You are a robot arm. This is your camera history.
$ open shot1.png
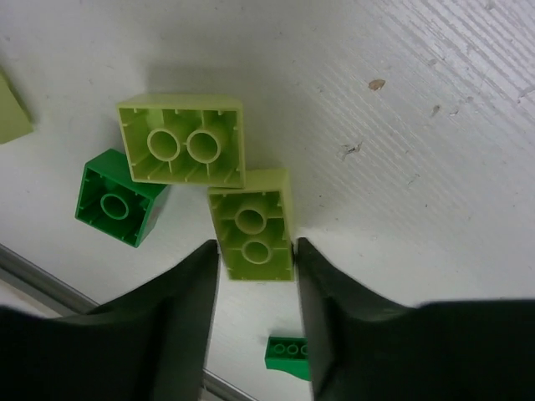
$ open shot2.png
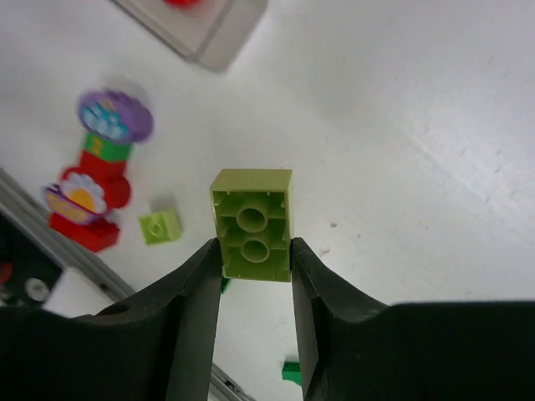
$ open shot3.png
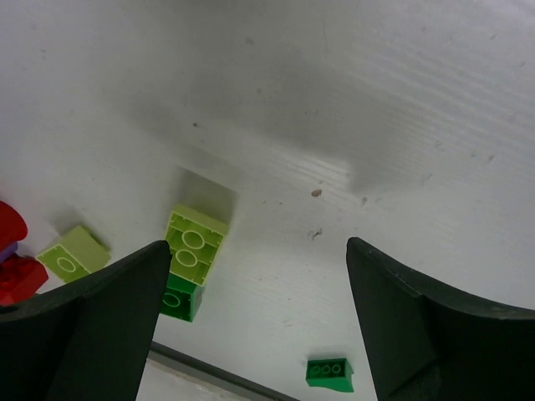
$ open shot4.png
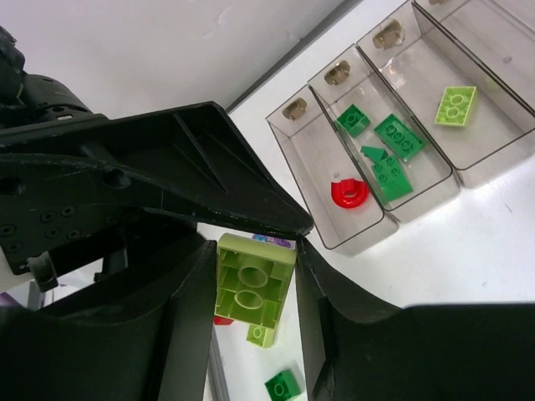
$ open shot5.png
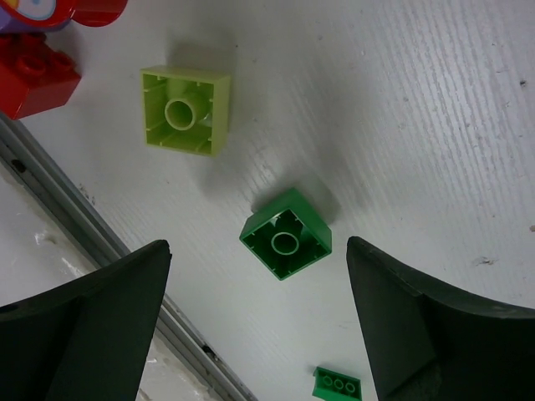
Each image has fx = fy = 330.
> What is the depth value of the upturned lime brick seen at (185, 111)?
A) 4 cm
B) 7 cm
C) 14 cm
C
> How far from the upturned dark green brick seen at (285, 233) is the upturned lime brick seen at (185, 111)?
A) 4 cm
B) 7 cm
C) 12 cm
B
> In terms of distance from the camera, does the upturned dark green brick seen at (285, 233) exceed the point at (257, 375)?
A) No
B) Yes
A
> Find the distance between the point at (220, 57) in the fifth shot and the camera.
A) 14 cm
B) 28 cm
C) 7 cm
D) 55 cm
A
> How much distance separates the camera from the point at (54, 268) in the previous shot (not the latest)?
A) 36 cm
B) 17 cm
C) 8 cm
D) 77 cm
B
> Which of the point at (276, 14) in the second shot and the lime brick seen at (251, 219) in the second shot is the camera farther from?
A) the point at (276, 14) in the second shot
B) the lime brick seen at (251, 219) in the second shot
A
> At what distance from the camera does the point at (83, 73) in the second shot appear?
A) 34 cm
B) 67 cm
A
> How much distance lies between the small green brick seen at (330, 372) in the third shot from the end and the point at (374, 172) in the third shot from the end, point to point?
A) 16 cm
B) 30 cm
A
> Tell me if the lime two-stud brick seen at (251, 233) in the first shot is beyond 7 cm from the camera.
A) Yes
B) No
A
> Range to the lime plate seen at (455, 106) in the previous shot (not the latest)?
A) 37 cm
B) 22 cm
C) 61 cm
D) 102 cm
A
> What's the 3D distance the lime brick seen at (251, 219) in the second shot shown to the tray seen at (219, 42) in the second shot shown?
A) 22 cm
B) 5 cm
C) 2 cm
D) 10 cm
A
